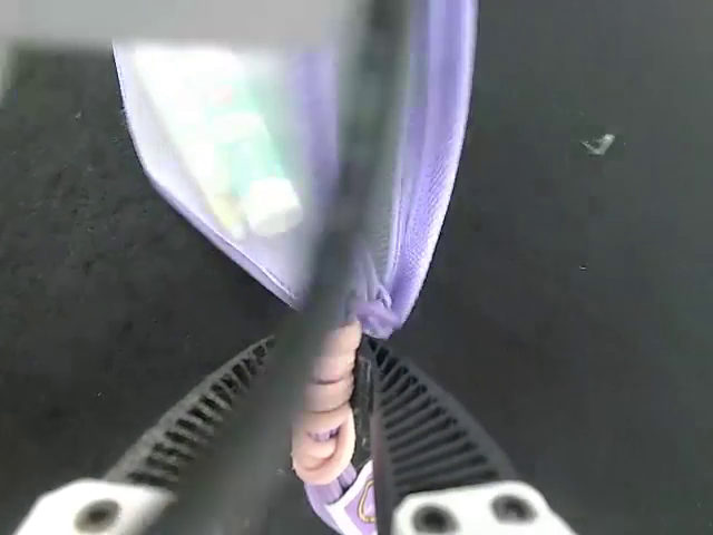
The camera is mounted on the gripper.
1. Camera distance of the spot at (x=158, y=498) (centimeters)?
roughly 7.6 cm
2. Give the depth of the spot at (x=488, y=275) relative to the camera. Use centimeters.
roughly 29.5 cm
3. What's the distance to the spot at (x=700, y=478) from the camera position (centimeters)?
roughly 29.3 cm
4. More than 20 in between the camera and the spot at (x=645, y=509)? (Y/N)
N
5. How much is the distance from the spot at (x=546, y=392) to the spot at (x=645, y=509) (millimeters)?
roughly 86 mm
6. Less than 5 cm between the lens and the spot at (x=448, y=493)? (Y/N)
N
